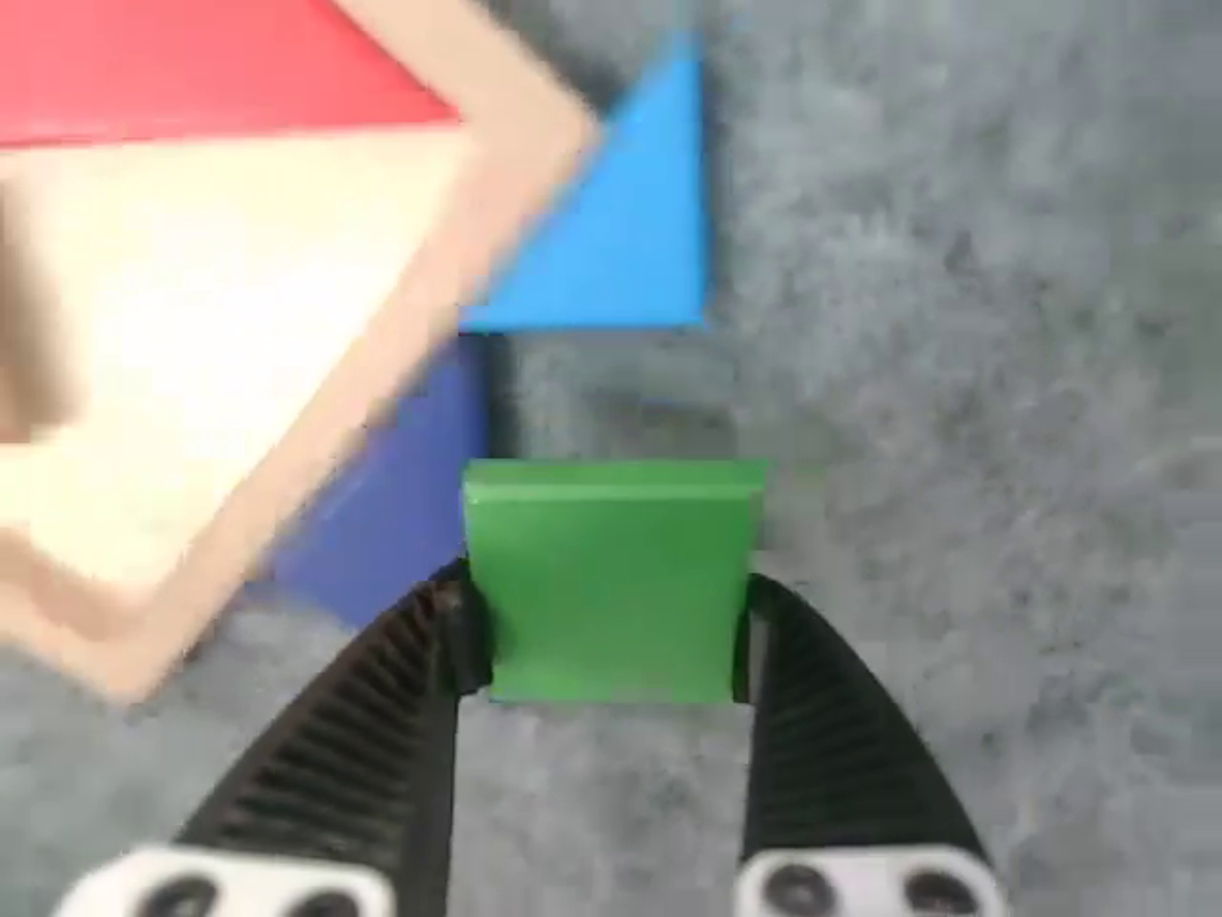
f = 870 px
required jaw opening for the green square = 3.6 centimeters
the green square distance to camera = 11.4 centimeters
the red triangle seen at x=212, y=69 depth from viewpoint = 9.7 centimeters
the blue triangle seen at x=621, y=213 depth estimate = 10.6 centimeters
